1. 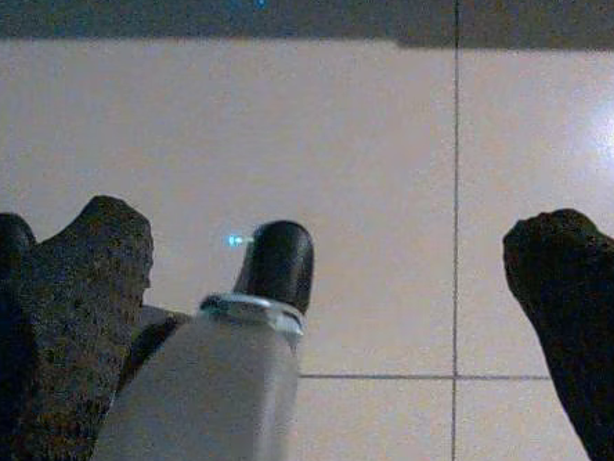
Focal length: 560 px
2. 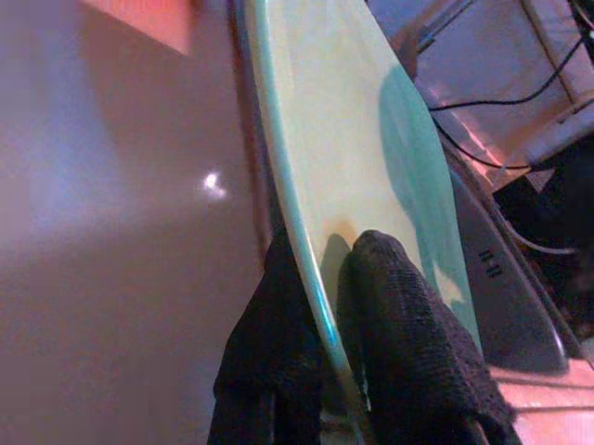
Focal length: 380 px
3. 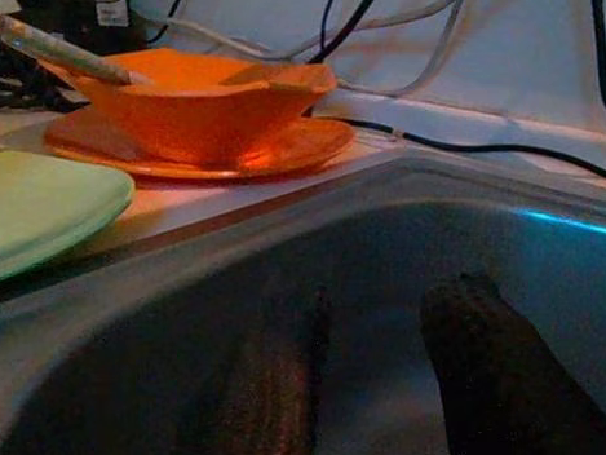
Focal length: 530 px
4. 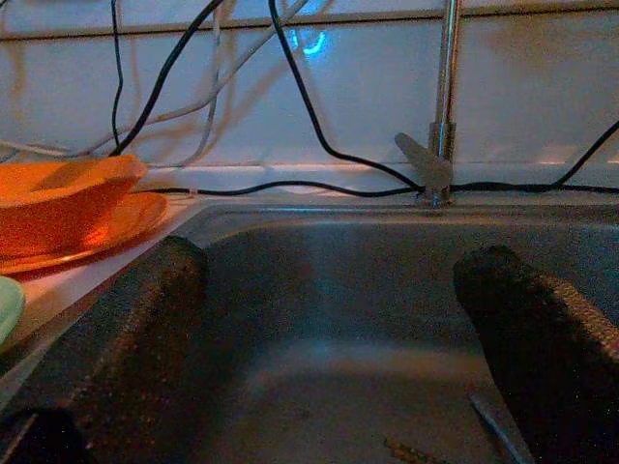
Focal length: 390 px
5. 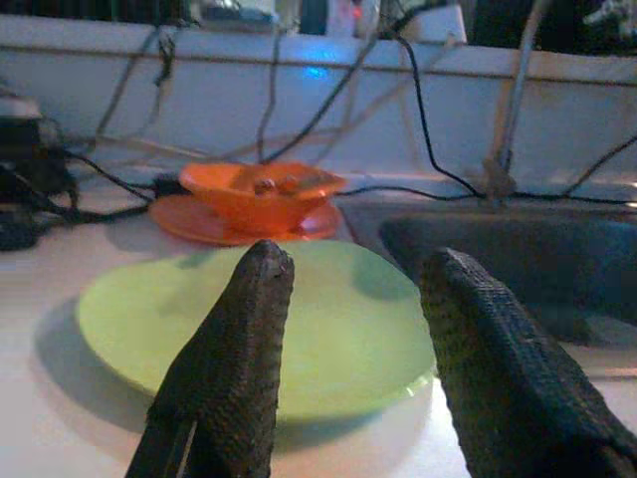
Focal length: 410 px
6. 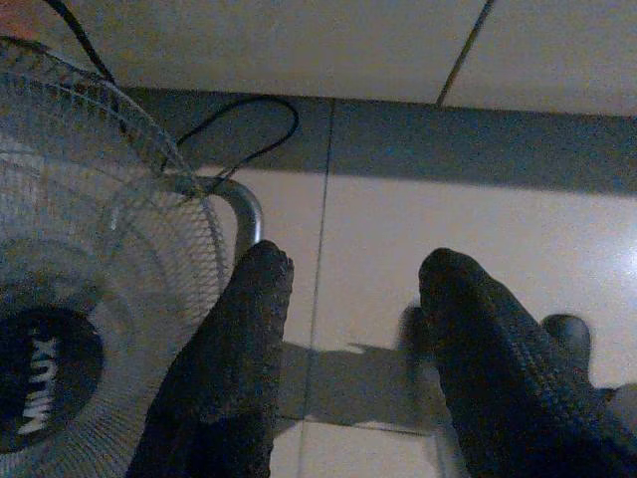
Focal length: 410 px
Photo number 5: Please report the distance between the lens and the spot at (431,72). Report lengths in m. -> approximately 0.624 m
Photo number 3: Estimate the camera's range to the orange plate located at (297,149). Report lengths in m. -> approximately 0.382 m
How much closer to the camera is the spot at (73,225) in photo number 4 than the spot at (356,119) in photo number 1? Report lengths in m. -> 0.306 m
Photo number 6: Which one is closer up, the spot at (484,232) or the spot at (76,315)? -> the spot at (76,315)
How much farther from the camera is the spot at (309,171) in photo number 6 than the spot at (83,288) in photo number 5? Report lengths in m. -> 0.316 m
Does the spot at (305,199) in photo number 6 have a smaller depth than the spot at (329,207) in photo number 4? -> no
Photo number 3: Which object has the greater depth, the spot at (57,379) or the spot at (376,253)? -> the spot at (376,253)
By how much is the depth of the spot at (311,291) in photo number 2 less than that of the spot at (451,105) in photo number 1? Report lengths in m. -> 0.557 m
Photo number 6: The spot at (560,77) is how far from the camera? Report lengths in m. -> approximately 0.474 m
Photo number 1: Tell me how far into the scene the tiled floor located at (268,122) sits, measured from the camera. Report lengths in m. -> approximately 0.625 m
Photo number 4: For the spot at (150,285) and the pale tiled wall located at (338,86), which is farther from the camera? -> the pale tiled wall located at (338,86)
